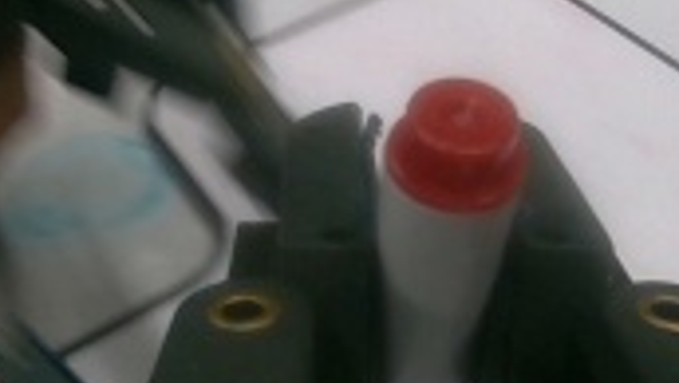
**Question:** How far back is point (116, 45) relative to the red cap near (444, 199), as seen by the camera, in m? No need to be exact.
**Answer:** 0.10 m

**Question:** Please report the distance between the lens and point (491, 246). (Unit: m) No need to be exact.
**Answer:** 0.08 m

**Question:** how far is it the red cap near (444, 199) to point (96, 223)
(Unit: m) No need to be exact.
**Answer:** 0.20 m

**Question:** need distance point (203, 207) to point (637, 132)
(Unit: m) No need to be exact.
**Answer:** 0.14 m

**Question:** Would you say point (262, 57) sits under 0.51 m away from the camera?
**Answer:** yes

**Question:** What's the depth of point (602, 179) in this frame, in m? No need to be exact.
**Answer:** 0.26 m

